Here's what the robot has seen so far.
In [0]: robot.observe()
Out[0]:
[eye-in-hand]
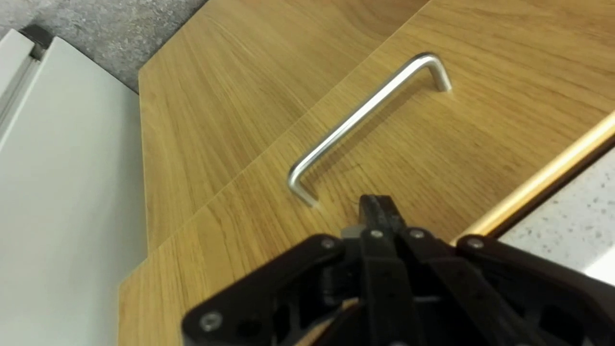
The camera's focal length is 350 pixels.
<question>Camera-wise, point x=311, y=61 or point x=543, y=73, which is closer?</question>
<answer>Point x=543, y=73</answer>
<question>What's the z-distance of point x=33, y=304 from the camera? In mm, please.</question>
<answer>290 mm</answer>
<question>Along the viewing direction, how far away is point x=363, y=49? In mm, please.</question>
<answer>325 mm</answer>
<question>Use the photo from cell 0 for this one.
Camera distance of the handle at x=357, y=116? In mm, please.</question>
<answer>218 mm</answer>
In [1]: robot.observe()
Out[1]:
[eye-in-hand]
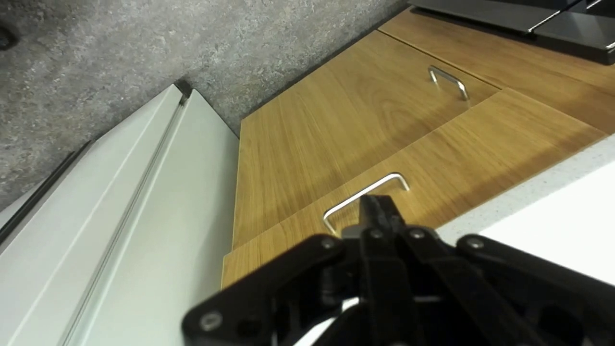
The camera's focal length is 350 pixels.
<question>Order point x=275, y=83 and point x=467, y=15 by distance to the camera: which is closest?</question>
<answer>Point x=467, y=15</answer>
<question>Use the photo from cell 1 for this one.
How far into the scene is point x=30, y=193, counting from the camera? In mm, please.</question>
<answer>978 mm</answer>
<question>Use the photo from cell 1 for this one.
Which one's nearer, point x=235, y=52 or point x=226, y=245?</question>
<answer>Point x=226, y=245</answer>
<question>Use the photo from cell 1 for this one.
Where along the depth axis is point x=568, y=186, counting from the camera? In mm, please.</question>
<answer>306 mm</answer>
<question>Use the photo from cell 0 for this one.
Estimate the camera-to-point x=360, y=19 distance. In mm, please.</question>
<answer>354 mm</answer>
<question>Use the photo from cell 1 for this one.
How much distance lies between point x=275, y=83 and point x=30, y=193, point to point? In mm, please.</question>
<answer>760 mm</answer>
